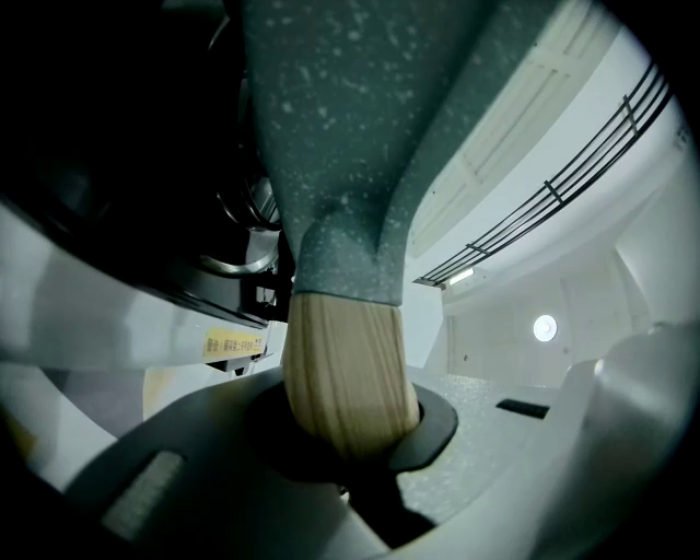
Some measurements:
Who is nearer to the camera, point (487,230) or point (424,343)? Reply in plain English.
point (487,230)
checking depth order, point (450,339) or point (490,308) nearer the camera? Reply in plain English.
Pretty sure it's point (490,308).
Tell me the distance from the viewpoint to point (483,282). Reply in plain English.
Somewhere near 3.40 metres.
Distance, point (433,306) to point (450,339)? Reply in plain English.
Roughly 1.78 metres.
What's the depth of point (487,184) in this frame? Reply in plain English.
Maybe 1.35 metres.
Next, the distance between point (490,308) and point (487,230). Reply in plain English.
~2.47 metres
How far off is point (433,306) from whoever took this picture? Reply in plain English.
It's about 3.41 metres away.
